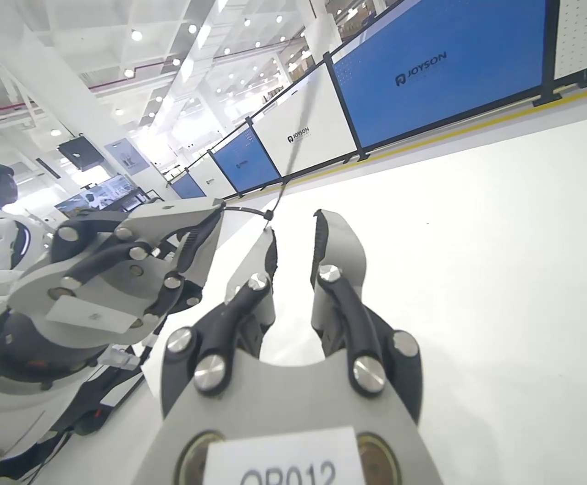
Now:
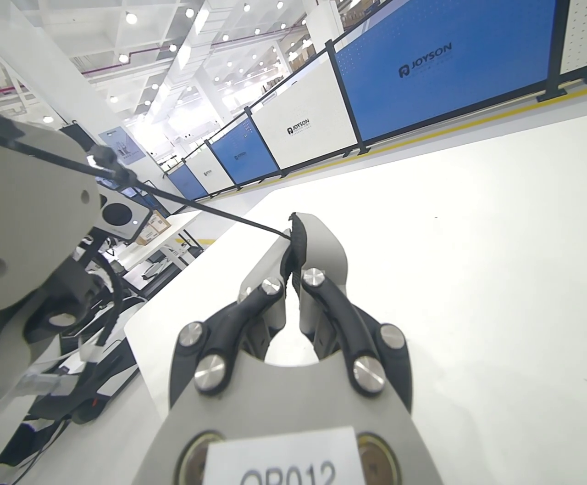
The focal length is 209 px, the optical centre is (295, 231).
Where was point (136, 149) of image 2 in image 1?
[140, 160]
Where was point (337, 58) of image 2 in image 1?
[335, 68]
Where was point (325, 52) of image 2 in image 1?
[324, 63]
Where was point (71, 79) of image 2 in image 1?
[79, 94]
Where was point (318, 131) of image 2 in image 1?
[318, 139]
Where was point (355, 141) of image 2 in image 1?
[354, 148]
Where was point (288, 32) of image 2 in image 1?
[287, 44]
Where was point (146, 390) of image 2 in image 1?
[150, 398]
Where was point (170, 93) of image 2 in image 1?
[174, 105]
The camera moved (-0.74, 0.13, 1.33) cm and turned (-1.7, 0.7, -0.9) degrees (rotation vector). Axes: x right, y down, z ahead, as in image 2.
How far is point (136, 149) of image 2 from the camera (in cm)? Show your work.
In image 1: (140, 160)
Lens distortion: small
Without the rotation = (140, 160) rotated by (1.7, -0.7, 0.9) degrees = (135, 150)
Parallax in x = 135 - 136 = -1 px, too small to triangulate
Estimated depth ≈ 430.7 cm
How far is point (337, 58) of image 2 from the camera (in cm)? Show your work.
In image 1: (335, 68)
Lens distortion: small
Without the rotation = (335, 68) rotated by (1.7, -0.7, 0.9) degrees = (336, 59)
Parallax in x = 336 - 337 = -1 px, too small to triangulate
Estimated depth ≈ 191.6 cm
